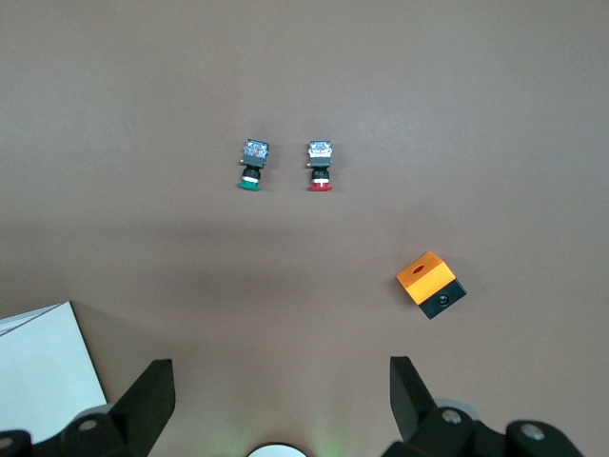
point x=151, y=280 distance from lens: 0.656m
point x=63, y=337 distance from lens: 0.625m
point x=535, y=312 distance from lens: 0.640m
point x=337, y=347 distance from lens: 0.666m
